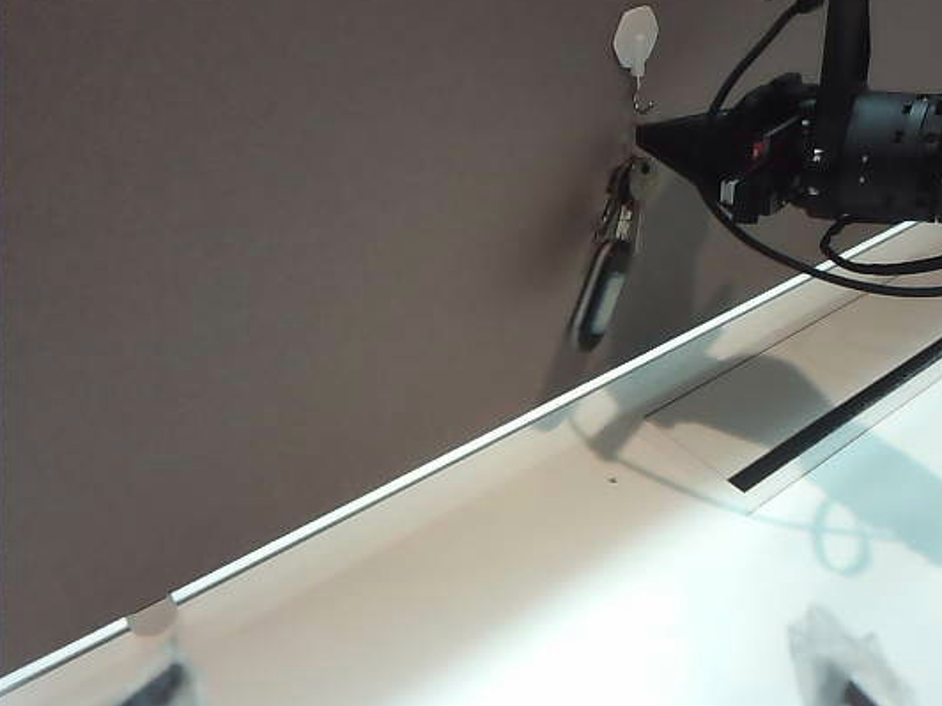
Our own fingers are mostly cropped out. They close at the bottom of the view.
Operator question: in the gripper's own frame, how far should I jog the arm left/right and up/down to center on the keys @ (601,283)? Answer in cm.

2.1 centimetres right and 11.1 centimetres down

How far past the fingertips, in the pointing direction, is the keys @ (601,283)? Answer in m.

0.391 metres

